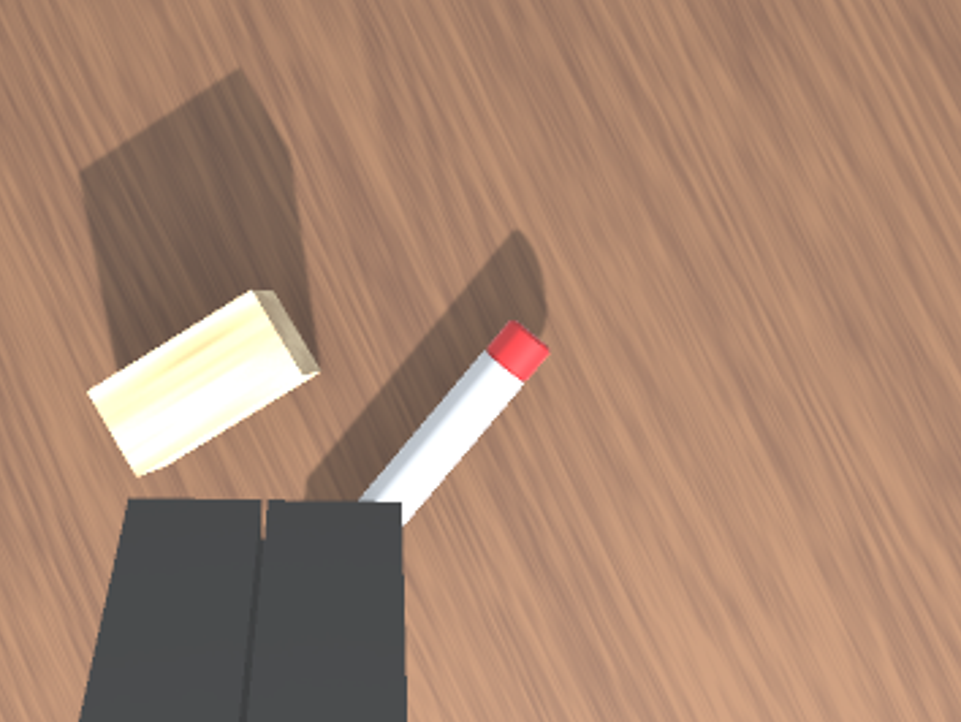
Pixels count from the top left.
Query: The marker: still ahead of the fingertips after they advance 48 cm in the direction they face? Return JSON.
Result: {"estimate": false}
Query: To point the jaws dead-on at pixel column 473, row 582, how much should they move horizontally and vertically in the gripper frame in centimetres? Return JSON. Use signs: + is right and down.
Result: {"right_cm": 4.7, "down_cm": 20.1}
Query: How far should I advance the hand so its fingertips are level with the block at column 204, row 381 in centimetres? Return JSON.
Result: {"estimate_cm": 24.7}
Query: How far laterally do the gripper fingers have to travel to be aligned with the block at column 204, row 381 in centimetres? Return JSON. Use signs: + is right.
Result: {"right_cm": -3.4}
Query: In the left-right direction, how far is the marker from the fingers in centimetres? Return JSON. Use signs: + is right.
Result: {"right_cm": 4.1}
